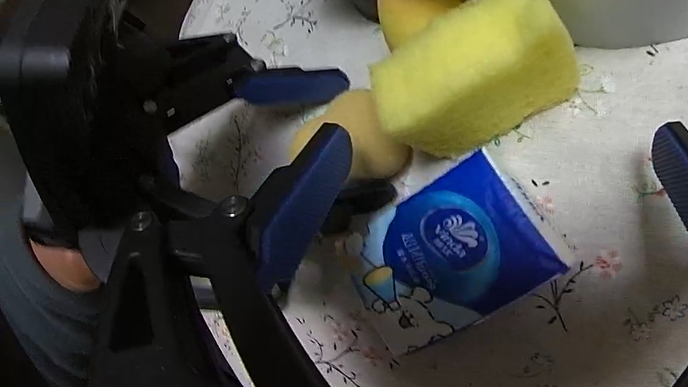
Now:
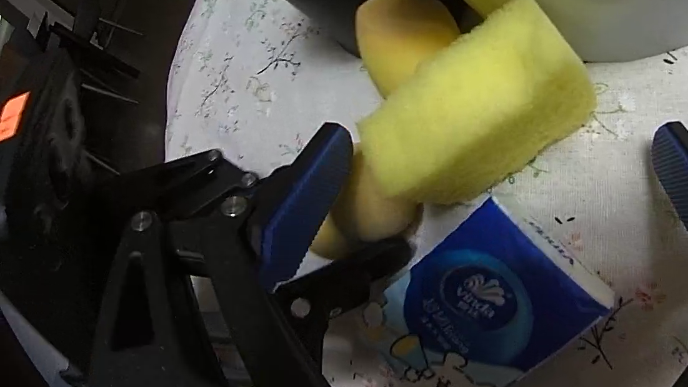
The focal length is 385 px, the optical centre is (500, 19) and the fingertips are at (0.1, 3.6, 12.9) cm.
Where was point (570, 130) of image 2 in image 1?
[554, 102]
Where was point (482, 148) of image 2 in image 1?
[474, 99]
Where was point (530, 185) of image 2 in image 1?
[513, 148]
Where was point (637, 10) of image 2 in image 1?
[624, 0]
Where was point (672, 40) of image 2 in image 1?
[656, 35]
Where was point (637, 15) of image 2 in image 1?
[624, 5]
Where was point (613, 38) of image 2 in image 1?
[602, 23]
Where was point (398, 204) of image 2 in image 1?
[393, 147]
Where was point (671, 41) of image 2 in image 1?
[655, 36]
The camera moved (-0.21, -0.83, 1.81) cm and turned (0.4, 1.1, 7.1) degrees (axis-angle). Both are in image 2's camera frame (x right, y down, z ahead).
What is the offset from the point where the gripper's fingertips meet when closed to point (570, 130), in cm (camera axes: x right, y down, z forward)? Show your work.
Same point in image 1: (554, 102)
Lens distortion: too large to triangulate
Depth by eye ≈ 12.8 cm
Right of the camera = (x − centre x) × depth ÷ focal length = (570 − 500) × 12.8 ÷ 385 = 2.3 cm
Down from the camera = (y − centre y) × depth ÷ focal length = (130 − 19) × 12.8 ÷ 385 = 3.7 cm
From the fingertips = (right, down, depth) − fingertips = (2.3, 3.7, 12.8) − (0.1, 3.6, 12.9) = (2.2, 0.1, -0.1) cm
If I closed now, would that point be between the fingertips? maybe
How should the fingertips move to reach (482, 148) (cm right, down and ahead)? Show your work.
Same point in image 1: (474, 99)
Lens distortion: too large to triangulate
Depth by eye ≈ 9.6 cm
Right of the camera = (x − centre x) × depth ÷ focal length = (482 − 500) × 9.6 ÷ 385 = -0.4 cm
Down from the camera = (y − centre y) × depth ÷ focal length = (148 − 19) × 9.6 ÷ 385 = 3.2 cm
From the fingertips = (right, down, depth) − fingertips = (-0.4, 3.2, 9.6) − (0.1, 3.6, 12.9) = (-0.5, -0.4, -3.3) cm
If I closed now, would that point be between the fingertips? maybe
